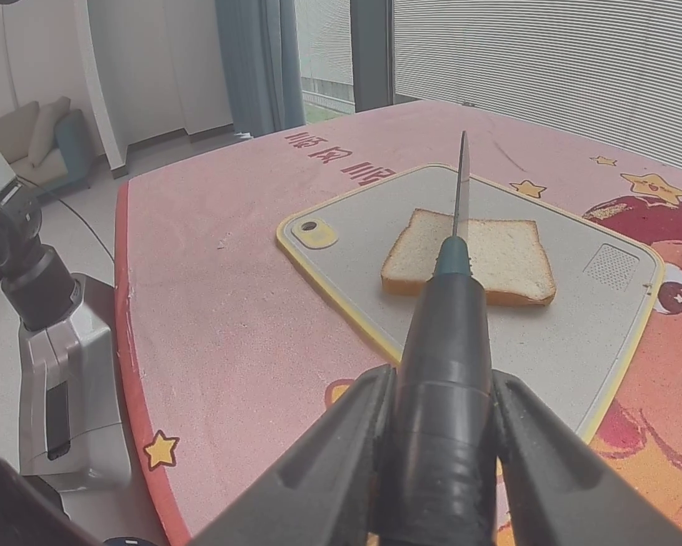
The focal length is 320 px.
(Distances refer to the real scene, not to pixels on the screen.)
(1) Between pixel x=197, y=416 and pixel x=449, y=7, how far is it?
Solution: 1.289 m
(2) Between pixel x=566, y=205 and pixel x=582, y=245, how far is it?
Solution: 0.070 m
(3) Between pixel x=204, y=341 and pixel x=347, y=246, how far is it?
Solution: 0.115 m
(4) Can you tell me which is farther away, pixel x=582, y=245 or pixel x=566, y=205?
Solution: pixel x=566, y=205
